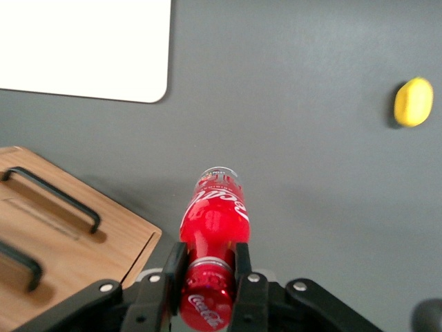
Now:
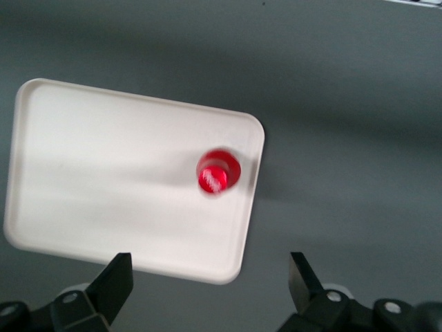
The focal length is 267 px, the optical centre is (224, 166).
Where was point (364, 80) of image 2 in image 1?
out of view
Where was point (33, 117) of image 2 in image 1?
out of view
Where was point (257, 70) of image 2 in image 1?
out of view
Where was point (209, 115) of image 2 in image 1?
out of view
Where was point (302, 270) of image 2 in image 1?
on the gripper
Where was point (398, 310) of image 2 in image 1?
on the gripper
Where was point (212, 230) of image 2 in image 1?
[139, 59]
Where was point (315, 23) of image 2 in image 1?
out of view
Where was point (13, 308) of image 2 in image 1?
on the gripper
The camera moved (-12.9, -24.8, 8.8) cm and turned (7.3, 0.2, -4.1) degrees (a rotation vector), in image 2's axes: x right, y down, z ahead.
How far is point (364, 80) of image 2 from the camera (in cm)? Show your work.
Match in image 1: out of view, so can't triangulate
Depth by eye ≈ 40.5 cm
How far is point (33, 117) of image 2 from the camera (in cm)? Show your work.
Match in image 1: out of view, so can't triangulate
Depth by eye ≈ 41.1 cm
